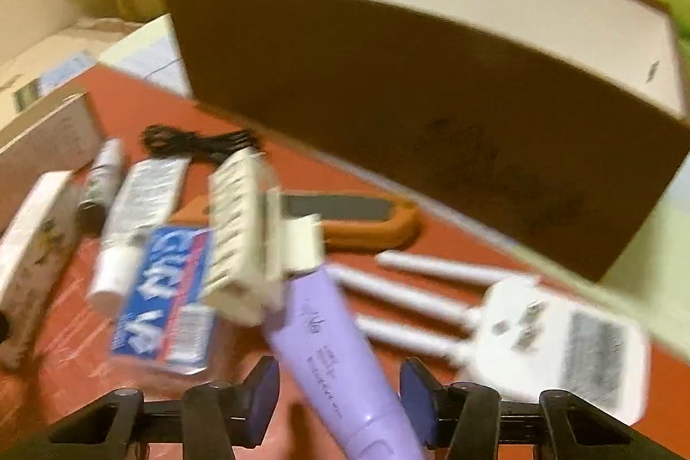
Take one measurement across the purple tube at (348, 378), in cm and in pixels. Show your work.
Physical size: about 2.7 cm
Edges: (309, 401), (377, 363)
Apparent size = sqrt((377 - 309)^2 + (401 - 363)^2) = 78 px
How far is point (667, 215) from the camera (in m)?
0.24
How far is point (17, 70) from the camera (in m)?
1.05
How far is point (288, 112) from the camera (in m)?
0.27
